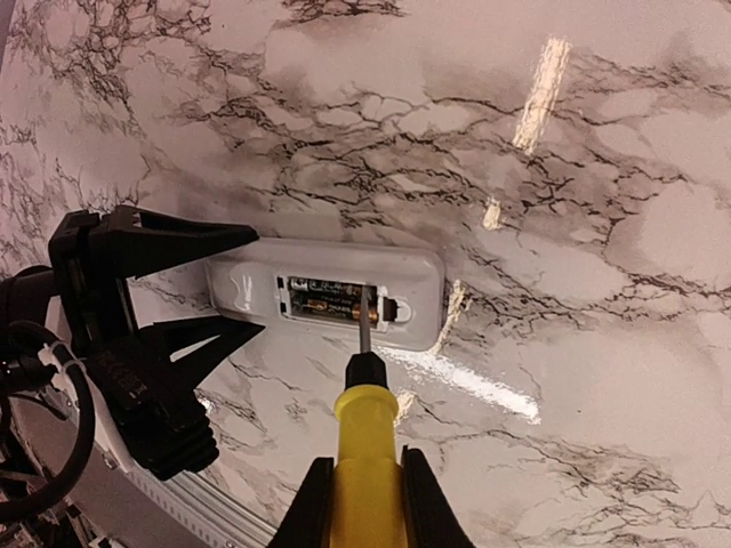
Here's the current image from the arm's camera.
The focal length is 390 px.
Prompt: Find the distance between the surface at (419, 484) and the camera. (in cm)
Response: From where the picture was taken, the surface at (419, 484) is about 7.4 centimetres away.

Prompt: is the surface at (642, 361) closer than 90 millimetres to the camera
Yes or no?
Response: No

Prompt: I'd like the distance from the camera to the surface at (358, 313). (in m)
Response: From the viewpoint of this photo, the surface at (358, 313) is 0.183 metres away.

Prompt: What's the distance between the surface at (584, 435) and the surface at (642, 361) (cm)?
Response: The straight-line distance between the surface at (584, 435) and the surface at (642, 361) is 5.1 centimetres.

